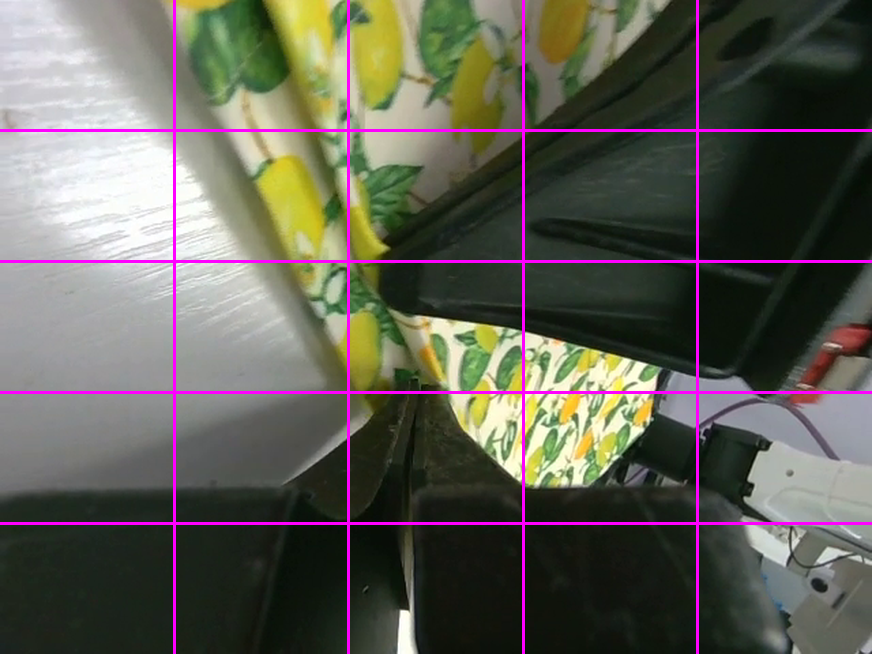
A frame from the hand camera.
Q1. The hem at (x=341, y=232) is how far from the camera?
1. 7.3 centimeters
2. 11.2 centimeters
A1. 2. 11.2 centimeters

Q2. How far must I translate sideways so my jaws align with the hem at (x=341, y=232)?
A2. Left: 1.5 centimeters.

